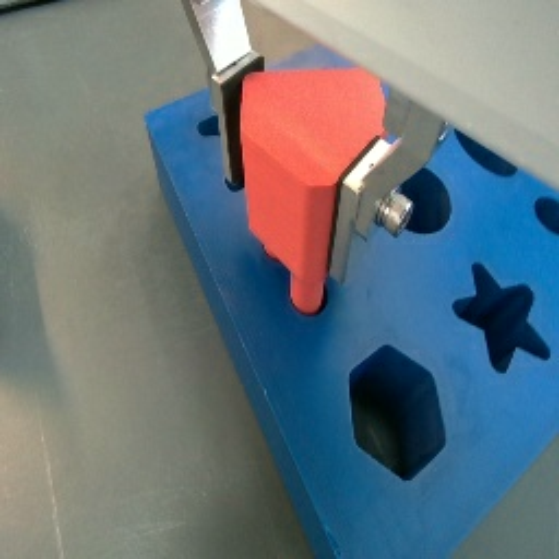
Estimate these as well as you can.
Input: Which one's nearer, the spot at (459, 335) or the spot at (492, 156)?
Output: The spot at (459, 335)
Input: Camera-to-spot at (239, 171) range (cm)?
Output: 15.8 centimetres
Input: Checking: how far is the spot at (269, 260) from my camera right now (cm)?
Output: 17.3 centimetres
Input: How far is the spot at (25, 431) from me, looking through this camera (cm)?
Output: 18.1 centimetres
Input: Report the depth value at the spot at (332, 363). [cm]
Output: 15.2 centimetres
Input: dist the spot at (332, 363) to the spot at (492, 156) (cm)?
Output: 17.6 centimetres
Input: Depth reading at the spot at (439, 68) (cm)?
Output: 6.8 centimetres
Input: Say how far the spot at (459, 335) is from the spot at (269, 260). [cm]
Output: 9.5 centimetres
